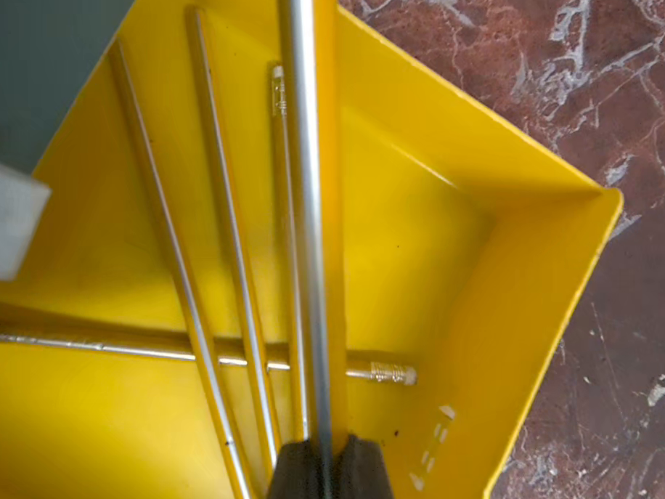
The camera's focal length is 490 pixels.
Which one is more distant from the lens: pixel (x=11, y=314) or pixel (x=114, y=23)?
I'd go with pixel (x=11, y=314).
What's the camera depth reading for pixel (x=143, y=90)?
About 0.183m from the camera.
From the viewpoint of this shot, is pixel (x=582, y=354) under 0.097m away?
no
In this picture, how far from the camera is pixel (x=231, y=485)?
The depth is 0.188m.
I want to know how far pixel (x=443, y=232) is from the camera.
Its depth is about 0.205m.
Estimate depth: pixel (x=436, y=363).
0.196m or so.
